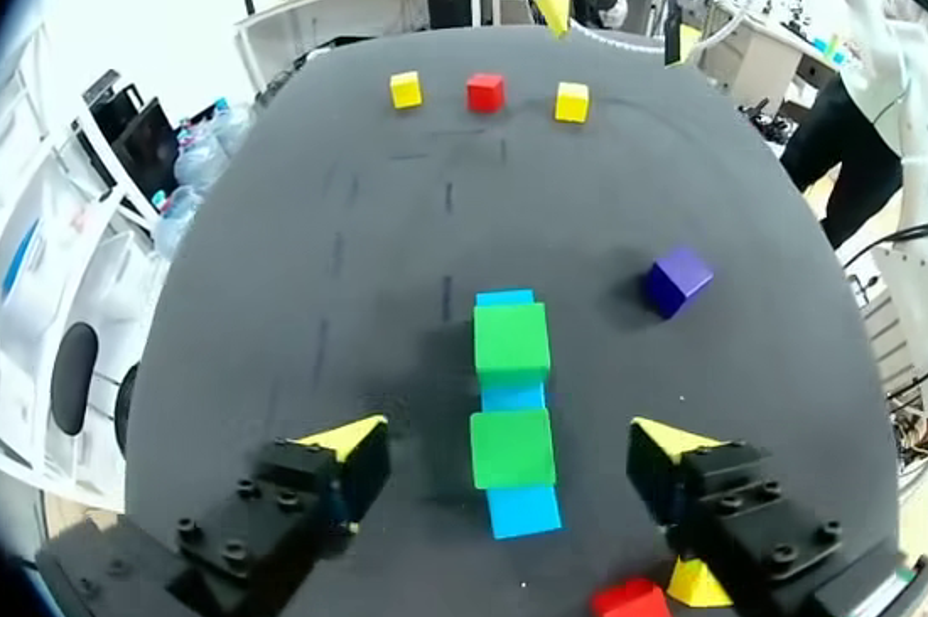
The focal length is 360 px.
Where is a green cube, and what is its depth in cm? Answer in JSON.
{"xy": [512, 331], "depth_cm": 14.7}
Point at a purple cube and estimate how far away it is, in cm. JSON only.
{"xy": [677, 277], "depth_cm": 19.6}
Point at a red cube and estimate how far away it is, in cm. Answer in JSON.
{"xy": [485, 86], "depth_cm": 31.3}
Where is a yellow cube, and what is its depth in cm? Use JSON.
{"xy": [571, 103], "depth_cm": 31.2}
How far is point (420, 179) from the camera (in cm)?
28.2
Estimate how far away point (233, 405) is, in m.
0.179
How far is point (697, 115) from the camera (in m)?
0.357
